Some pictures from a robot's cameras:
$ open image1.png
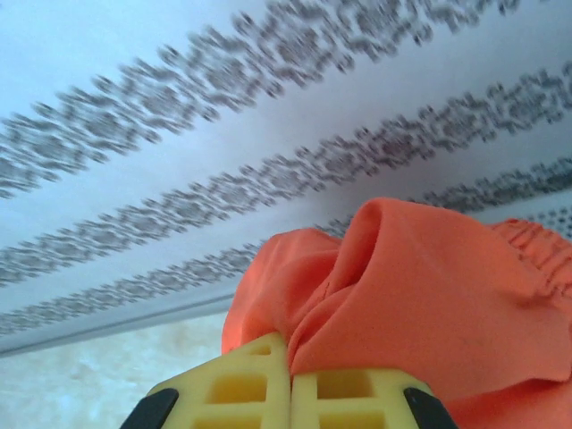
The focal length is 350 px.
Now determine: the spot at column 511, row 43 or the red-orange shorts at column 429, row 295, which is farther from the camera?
spot at column 511, row 43
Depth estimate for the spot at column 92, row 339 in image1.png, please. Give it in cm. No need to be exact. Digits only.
61
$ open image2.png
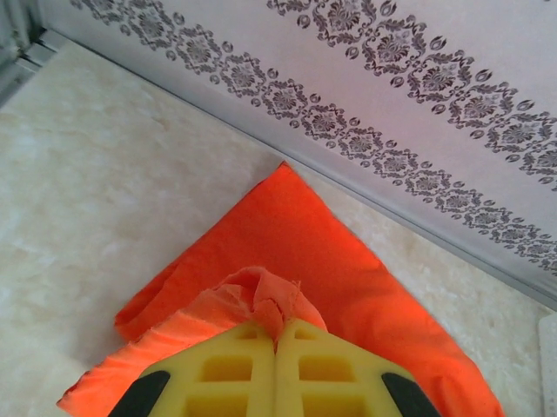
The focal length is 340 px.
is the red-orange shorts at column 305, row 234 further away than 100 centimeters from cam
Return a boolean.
false
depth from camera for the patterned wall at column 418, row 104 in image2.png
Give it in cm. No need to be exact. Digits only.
39
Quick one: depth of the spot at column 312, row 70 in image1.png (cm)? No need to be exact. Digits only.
28
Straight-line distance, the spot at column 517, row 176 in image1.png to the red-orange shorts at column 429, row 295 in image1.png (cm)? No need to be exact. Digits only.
41
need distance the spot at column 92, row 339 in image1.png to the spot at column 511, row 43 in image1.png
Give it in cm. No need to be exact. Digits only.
71
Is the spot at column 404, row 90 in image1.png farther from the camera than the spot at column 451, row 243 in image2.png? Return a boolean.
false
